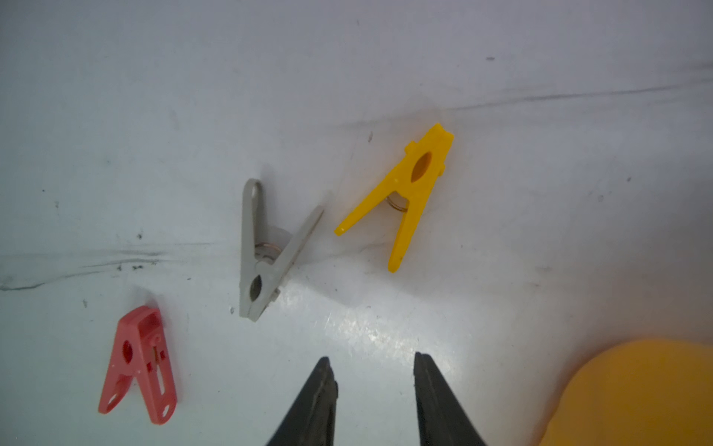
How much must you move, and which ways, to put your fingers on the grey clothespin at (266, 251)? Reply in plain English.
Looks like 0.043 m left, 0.028 m up and 0.030 m forward.

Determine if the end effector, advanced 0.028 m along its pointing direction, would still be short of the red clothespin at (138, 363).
no

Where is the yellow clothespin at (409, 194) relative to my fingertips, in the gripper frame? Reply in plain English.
Using the gripper's own axes, the move from the fingertips to the yellow clothespin at (409, 194) is 0.017 m right, 0.054 m up and 0.028 m forward.

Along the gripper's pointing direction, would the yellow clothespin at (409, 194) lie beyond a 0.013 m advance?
yes

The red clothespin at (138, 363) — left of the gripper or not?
yes

